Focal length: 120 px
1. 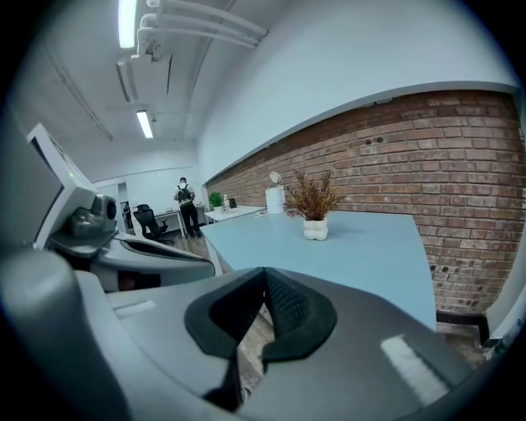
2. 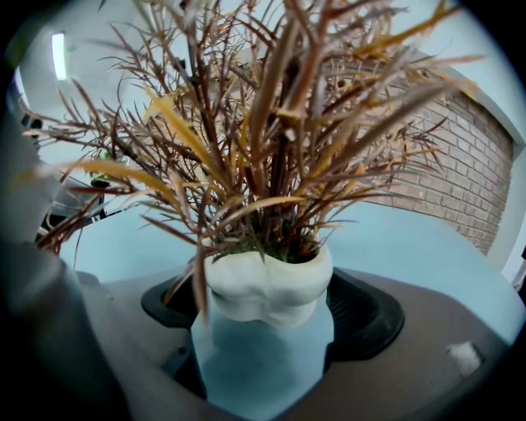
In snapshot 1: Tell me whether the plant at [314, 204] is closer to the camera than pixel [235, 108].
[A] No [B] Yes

B

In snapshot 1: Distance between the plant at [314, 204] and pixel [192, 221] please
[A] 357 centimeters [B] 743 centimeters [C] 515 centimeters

A

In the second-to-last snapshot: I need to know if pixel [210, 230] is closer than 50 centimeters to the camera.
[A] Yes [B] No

B

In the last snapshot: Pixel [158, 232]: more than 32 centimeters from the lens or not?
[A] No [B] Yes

A

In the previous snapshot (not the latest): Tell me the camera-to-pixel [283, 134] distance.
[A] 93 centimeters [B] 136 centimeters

A

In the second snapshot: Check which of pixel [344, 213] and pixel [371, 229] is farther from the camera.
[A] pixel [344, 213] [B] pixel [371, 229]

A

